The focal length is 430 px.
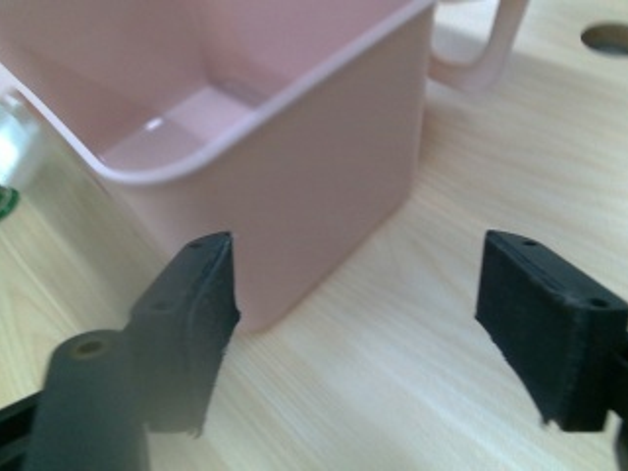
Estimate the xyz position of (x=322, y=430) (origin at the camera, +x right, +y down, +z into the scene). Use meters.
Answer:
(0.004, 0.092, 0.201)

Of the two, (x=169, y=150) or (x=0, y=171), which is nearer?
(x=0, y=171)

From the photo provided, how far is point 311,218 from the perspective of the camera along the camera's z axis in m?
0.194

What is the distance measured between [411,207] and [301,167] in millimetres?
123

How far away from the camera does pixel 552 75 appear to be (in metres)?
0.315

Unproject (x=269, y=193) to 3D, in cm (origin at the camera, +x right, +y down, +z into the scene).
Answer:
(-1.6, -1.6, 15.9)

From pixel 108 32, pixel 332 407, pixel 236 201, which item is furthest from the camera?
pixel 108 32

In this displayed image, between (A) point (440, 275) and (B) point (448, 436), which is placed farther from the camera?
(A) point (440, 275)

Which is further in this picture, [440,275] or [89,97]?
[89,97]

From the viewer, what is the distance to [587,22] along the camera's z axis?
1.136 feet

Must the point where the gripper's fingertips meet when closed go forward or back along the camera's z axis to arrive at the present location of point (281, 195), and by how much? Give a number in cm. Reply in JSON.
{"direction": "forward", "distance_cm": 5.3}

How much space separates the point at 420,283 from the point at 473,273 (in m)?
0.030

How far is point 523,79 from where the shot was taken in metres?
0.317

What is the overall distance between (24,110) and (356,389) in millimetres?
187

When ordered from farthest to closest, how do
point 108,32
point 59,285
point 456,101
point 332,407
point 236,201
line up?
1. point 456,101
2. point 108,32
3. point 59,285
4. point 332,407
5. point 236,201

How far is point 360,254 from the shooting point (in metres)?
0.253

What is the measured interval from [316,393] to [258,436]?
0.034m

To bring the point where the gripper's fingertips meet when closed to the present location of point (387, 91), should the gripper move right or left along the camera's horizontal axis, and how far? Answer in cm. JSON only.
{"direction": "right", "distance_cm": 2.0}

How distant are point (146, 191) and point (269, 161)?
1.66 inches

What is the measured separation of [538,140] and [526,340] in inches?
9.66

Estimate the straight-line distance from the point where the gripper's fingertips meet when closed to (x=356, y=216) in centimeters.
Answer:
11.6

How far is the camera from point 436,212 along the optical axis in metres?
0.262

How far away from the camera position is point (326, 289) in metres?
0.243

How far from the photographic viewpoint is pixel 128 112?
327mm

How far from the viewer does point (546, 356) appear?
73 millimetres

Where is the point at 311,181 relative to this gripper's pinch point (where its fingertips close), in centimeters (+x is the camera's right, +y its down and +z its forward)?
(-1.1, -2.9, 6.3)

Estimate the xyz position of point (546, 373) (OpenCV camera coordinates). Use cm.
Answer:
(4.0, 2.4, 7.3)
